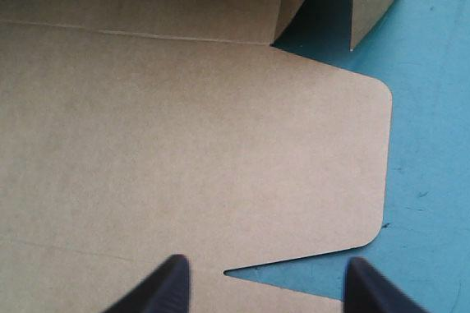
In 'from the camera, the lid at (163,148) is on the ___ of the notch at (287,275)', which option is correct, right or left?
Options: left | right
left

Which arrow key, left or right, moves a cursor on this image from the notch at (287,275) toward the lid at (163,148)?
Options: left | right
left

